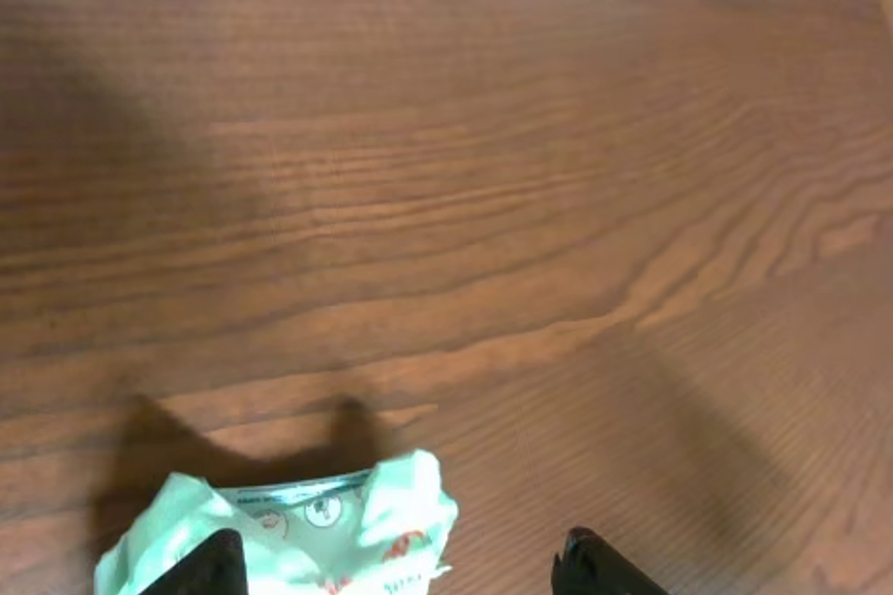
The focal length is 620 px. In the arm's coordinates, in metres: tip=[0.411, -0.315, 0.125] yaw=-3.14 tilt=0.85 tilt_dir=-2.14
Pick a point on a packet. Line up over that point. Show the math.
Packet: pixel (280, 555)
Going straight down, the gripper lands at: (185, 523)
Gap right in the picture: about 0.015 m
Gap up in the picture: about -0.007 m
Picture right, in the arm's axes = (cos(yaw), sin(yaw)) = (cos(-3.14), sin(-3.14)) = (-1.000, -0.002)
Picture up, in the arm's axes = (-sin(yaw), cos(yaw)) = (0.002, -1.000)
Move = gap right * picture right + gap up * picture up = 0.015 * (-1.000, -0.002) + (-0.007) * (0.002, -1.000) = (-0.015, 0.007) m
Goal = tip + move = (0.411, -0.315) + (-0.015, 0.007) = (0.396, -0.308) m
Length of the move = sqrt((-0.015)^2 + 0.007^2) = 0.017 m
Lined up already (within 0.02 m)? 0.017 < 0.02, so yes
